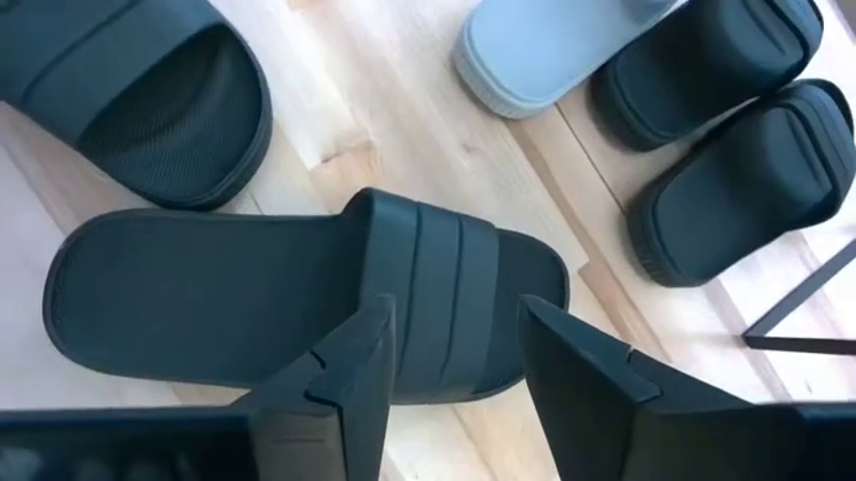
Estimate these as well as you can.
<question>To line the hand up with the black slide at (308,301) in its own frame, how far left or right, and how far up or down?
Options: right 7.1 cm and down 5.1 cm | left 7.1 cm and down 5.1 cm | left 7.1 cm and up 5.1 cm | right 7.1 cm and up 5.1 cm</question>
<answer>left 7.1 cm and down 5.1 cm</answer>
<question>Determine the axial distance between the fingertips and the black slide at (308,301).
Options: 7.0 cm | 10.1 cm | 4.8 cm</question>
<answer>10.1 cm</answer>
